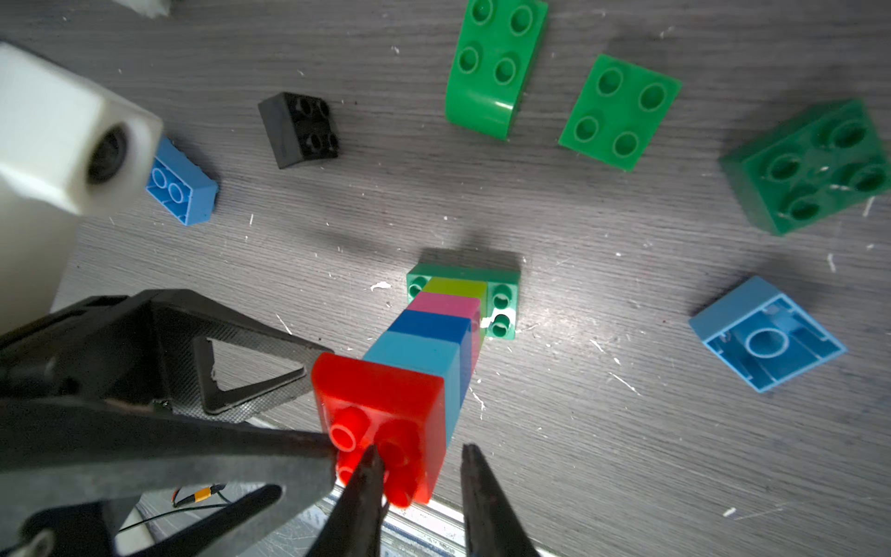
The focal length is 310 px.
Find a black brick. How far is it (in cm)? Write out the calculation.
Location: (299, 127)
Opposite edges: (267, 136), (332, 118)
Size in pixels = sqrt((332 - 267)**2 + (136 - 118)**2) = 67 px
Actual size ~ 3.7 cm
Depth = focal length * actual size / size in pixels = 310 * 3.7 / 67 = 17.1 cm
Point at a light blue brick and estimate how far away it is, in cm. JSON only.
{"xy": [767, 332], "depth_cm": 13.3}
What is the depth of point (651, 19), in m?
0.123
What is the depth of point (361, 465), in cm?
8.2
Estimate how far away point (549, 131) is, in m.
0.148
